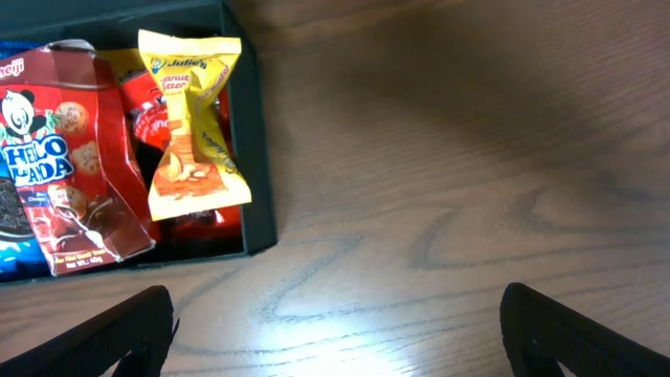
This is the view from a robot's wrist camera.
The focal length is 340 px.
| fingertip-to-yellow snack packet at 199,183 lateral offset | left: 3.3 inches |
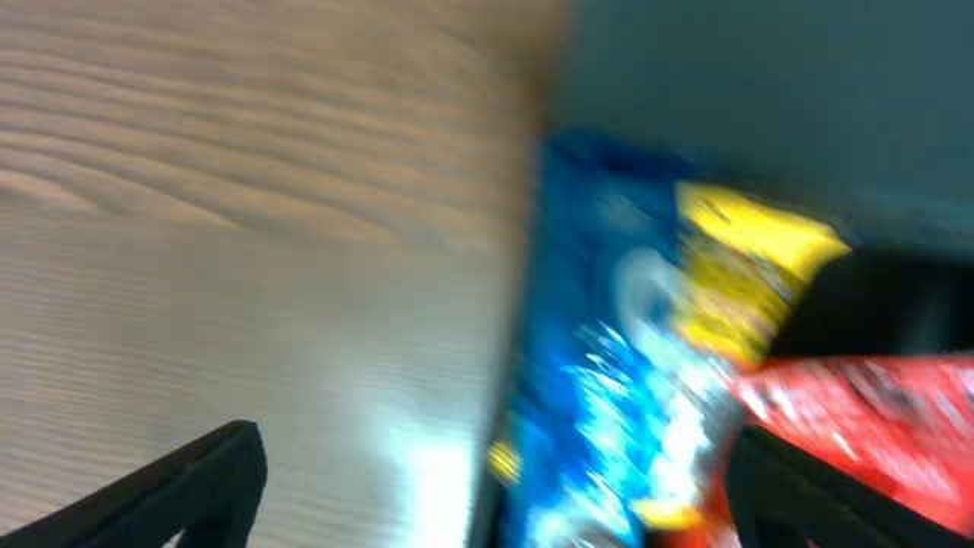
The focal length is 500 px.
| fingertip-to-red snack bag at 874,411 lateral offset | right: 5.5 inches |
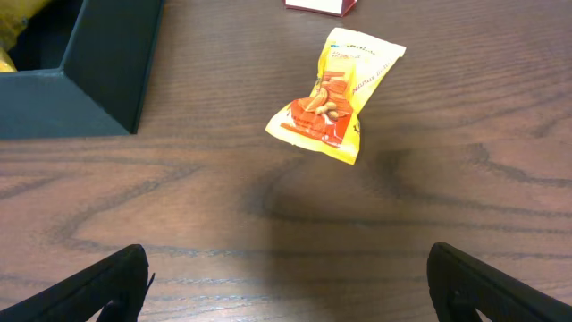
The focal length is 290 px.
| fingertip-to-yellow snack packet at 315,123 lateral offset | right: 0.8 inches |
